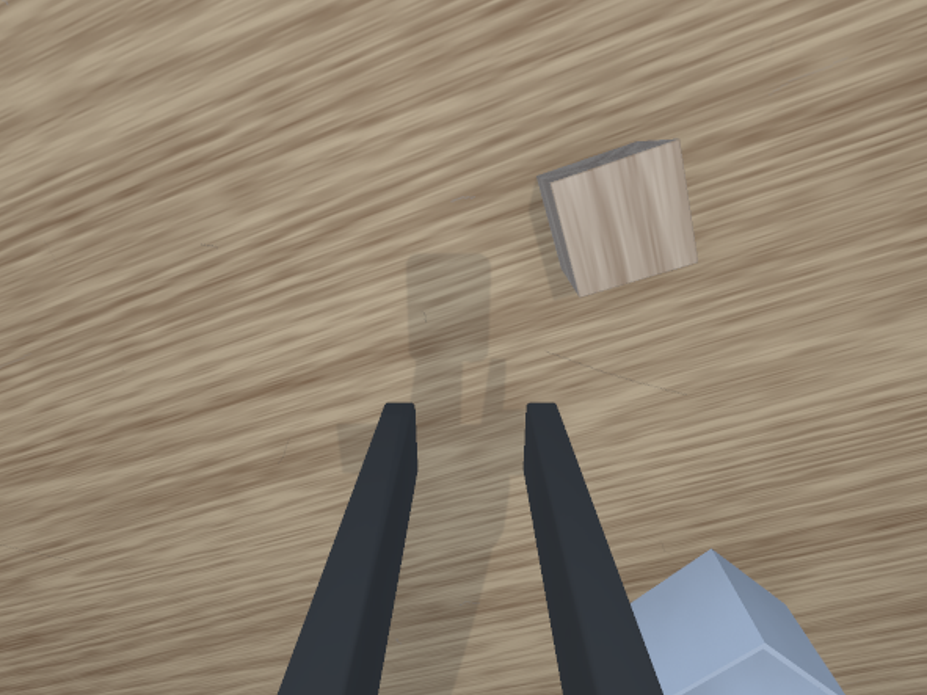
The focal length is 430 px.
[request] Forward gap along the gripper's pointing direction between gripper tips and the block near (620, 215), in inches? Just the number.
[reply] 1.9
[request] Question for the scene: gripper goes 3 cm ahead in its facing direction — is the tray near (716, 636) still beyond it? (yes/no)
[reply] Yes
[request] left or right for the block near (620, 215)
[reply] right
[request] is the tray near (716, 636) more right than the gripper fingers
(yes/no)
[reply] Yes
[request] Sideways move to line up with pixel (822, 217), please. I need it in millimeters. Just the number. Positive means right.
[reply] 134
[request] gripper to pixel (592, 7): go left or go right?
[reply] right
